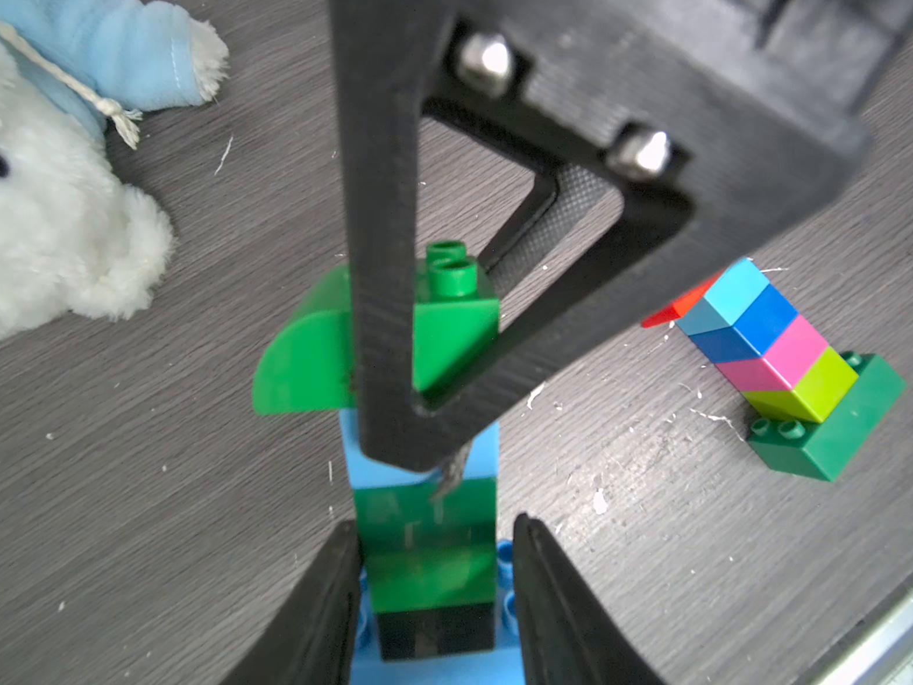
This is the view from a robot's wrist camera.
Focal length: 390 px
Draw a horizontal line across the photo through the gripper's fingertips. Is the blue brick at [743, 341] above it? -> Yes.
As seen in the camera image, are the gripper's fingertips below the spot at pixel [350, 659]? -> No.
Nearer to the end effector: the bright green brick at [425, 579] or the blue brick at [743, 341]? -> The bright green brick is nearer.
